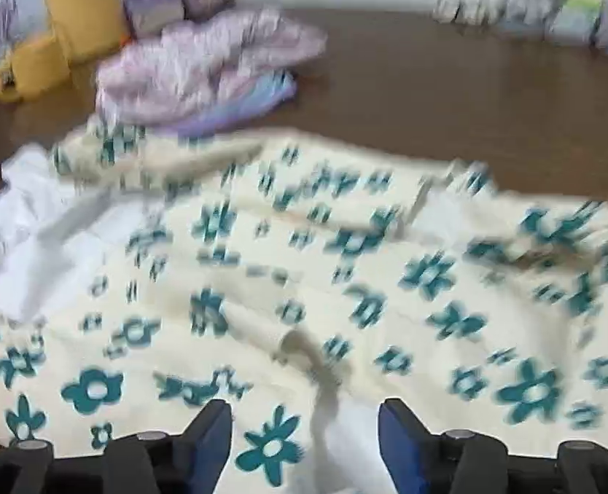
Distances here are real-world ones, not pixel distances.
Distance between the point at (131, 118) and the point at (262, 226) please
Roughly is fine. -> 10 inches.
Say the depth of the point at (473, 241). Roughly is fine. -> 11 inches.
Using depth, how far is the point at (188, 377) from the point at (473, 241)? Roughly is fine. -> 6 inches.
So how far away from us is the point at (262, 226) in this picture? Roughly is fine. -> 13 inches.
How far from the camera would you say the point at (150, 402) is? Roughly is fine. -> 9 inches.
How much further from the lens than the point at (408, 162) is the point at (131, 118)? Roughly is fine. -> 5 inches.
